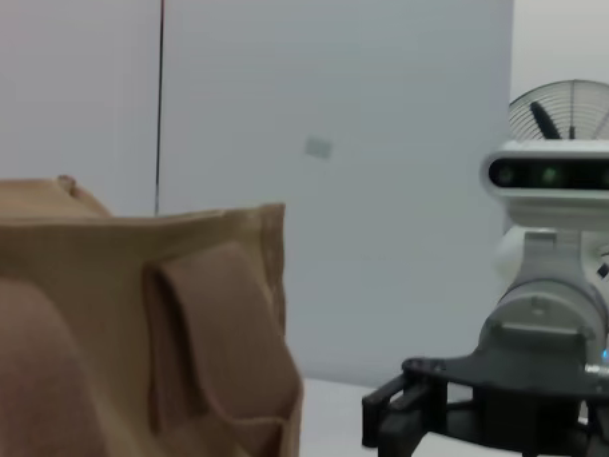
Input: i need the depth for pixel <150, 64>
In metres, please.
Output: Close to 1.002 m.
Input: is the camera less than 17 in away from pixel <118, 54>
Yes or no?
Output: No.
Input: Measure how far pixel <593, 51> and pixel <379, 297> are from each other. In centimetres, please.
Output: Around 84.6 cm, point to point.
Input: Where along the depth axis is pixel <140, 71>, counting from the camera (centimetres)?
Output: Close to 98.2 cm.
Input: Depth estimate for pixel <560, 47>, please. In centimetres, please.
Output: 155.4 cm or so.
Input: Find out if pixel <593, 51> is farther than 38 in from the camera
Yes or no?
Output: Yes.
